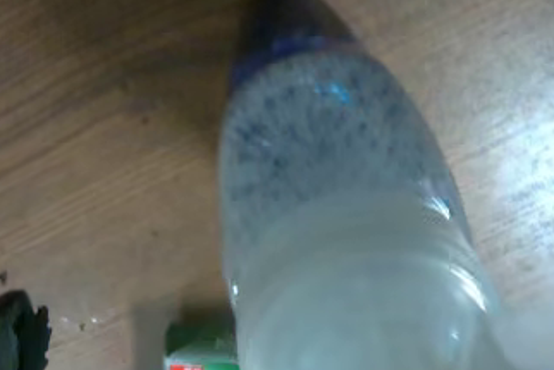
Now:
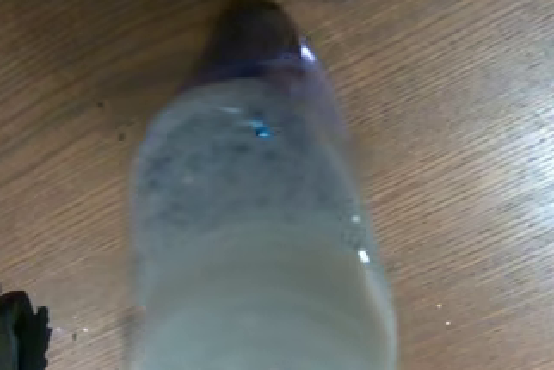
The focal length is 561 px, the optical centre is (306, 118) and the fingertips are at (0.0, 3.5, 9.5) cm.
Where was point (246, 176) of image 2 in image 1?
[341, 146]
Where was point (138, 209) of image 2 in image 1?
[228, 179]
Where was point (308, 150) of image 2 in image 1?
[401, 121]
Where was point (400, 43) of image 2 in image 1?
[429, 32]
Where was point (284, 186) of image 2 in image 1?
[378, 157]
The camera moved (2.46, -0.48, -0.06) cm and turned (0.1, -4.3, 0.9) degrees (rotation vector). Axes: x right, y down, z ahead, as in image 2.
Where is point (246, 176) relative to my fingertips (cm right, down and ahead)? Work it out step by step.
Match in image 1: (341, 146)
Lens distortion: small
Corrected for the turn = (341, 146) rotated by (-0.1, 4.3, -0.9) degrees = (384, 146)
Parallax in x = 384 − 246 = 138 px
Pixels from centre = 384 − 306 = 78 px
Depth = (focal length × move right − pixels from centre × move ahead) ÷ parallax = (561 × 2.46 − 78 × (-0.06)) ÷ 138 = (1380.06 − (-4.68)) ÷ 138 = 1384.74 ÷ 138 = 10.0 cm
Right of the camera = (x − centre x) × depth ÷ focal length = (246 − 306) × 10.0 ÷ 561 = -1.1 cm
Down from the camera = (y − centre y) × depth ÷ focal length = (176 − 118) × 10.0 ÷ 561 = 1.0 cm
From the fingertips = (right, down, depth) − fingertips = (-1.1, 1.0, 10.0) − (0.0, 3.5, 9.5) = (-1.1, -2.5, 0.5) cm
Between the fingers? no
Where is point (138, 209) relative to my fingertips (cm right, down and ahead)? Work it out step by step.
Match in image 1: (228, 179)
Lens distortion: small
Corrected for the turn = (228, 179) rotated by (-0.1, 4.3, -0.9) degrees = (272, 180)
Parallax in x = 272 − 138 = 134 px
Pixels from centre = 272 − 306 = -34 px
Depth = (focal length × move right − pixels from centre × move ahead) ÷ parallax = (561 × 2.46 − (-34) × (-0.06)) ÷ 134 = (1380.06 − 2.04) ÷ 134 = 1378.02 ÷ 134 = 10.3 cm
Right of the camera = (x − centre x) × depth ÷ focal length = (138 − 306) × 10.3 ÷ 561 = -3.1 cm
Down from the camera = (y − centre y) × depth ÷ focal length = (209 − 118) × 10.3 ÷ 561 = 1.7 cm
From the fingertips = (right, down, depth) − fingertips = (-3.1, 1.7, 10.3) − (0.0, 3.5, 9.5) = (-3.1, -1.8, 0.8) cm
Between the fingers? maybe
